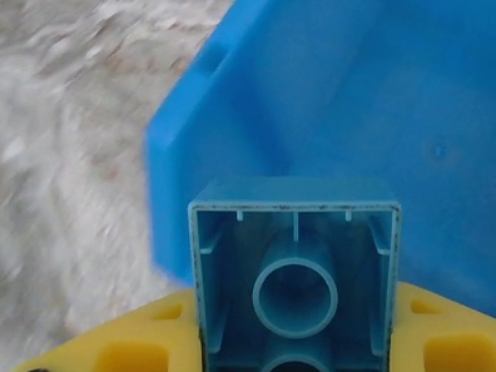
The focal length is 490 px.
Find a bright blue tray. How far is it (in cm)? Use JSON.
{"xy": [460, 29], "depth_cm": 27.0}
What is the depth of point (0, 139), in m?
0.29
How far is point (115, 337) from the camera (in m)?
0.07
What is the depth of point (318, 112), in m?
0.25
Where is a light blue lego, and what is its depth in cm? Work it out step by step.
Pixel: (293, 253)
Endpoints: (198, 303), (393, 303)
Size in the image = 393 − 198 = 195 px
True size ≈ 2.8 cm
Distance = focal length × true size / size in the image = 490 × 2.8 / 195 = 7.0 cm
